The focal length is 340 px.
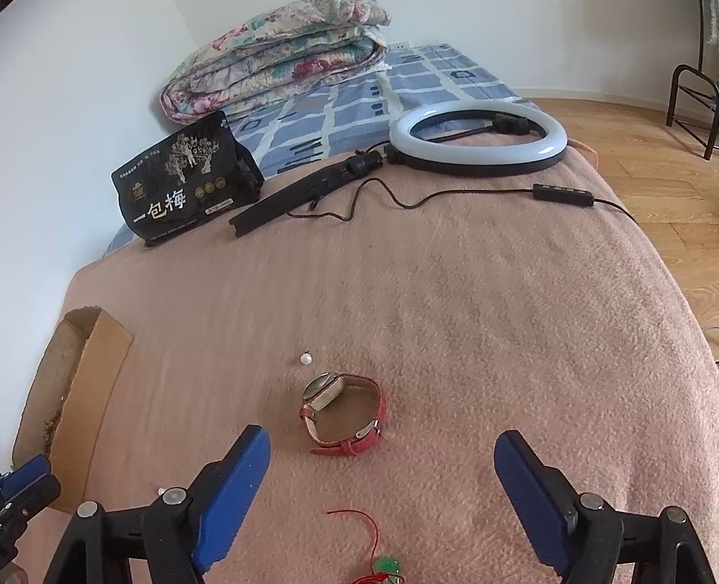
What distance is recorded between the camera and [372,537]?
0.547 feet

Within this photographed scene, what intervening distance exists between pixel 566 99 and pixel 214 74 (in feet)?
4.963

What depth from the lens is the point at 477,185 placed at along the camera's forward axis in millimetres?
353

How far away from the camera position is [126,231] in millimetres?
670

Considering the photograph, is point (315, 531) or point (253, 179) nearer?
point (315, 531)

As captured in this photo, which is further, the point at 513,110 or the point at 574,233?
the point at 513,110

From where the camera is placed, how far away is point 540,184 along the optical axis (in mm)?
331

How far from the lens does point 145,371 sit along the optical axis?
32.1cm

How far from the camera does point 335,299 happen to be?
30.0 cm

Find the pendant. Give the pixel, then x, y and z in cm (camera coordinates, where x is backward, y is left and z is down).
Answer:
(392,581), at (-14.3, -1.8, 17.1)

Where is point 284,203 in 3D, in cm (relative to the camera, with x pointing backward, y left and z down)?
(-41.1, 9.6, -11.5)

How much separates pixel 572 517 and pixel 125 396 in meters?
0.420

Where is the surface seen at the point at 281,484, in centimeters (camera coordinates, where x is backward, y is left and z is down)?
(-20.4, 5.7, 13.3)

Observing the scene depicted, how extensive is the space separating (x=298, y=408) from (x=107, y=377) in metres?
0.278

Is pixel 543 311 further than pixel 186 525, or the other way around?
pixel 543 311

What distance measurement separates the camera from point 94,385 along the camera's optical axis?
0.295 metres

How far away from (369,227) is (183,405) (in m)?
0.260

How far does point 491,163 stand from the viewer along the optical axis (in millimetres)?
342

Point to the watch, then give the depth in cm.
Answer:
(343, 410), 22.9 cm
